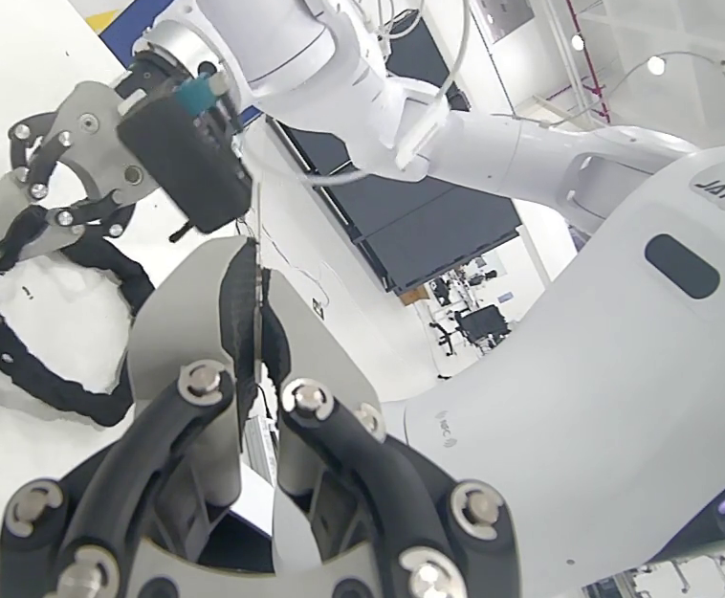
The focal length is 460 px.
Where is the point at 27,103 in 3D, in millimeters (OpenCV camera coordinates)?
(-346, -205, 405)

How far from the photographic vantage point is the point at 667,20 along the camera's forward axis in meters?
5.274

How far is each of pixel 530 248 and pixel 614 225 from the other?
5.952 meters

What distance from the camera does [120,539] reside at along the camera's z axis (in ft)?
0.194

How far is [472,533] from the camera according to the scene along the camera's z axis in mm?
76

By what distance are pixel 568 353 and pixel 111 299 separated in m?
0.405

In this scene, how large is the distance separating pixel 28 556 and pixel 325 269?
12.092ft

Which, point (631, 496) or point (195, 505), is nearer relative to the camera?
point (195, 505)

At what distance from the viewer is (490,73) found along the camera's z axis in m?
6.739

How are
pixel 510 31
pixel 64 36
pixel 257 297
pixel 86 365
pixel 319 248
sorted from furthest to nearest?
1. pixel 510 31
2. pixel 319 248
3. pixel 64 36
4. pixel 86 365
5. pixel 257 297

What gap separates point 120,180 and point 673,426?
394 mm

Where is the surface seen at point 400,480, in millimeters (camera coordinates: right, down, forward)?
(6, 30, 79)

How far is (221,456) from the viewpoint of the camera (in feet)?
0.280

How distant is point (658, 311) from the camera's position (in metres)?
0.375

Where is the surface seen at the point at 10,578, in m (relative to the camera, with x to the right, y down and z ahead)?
(-0.048, 0.040, 0.055)

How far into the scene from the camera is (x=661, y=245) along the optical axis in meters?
0.390

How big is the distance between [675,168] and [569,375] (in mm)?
193

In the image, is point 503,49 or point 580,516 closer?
point 580,516

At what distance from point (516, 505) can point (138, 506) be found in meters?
0.393

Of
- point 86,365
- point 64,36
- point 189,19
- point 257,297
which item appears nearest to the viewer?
point 257,297

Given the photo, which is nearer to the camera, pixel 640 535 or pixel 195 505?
pixel 195 505

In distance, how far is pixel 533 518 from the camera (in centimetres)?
39.8

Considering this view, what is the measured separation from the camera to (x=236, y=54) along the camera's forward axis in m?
0.290
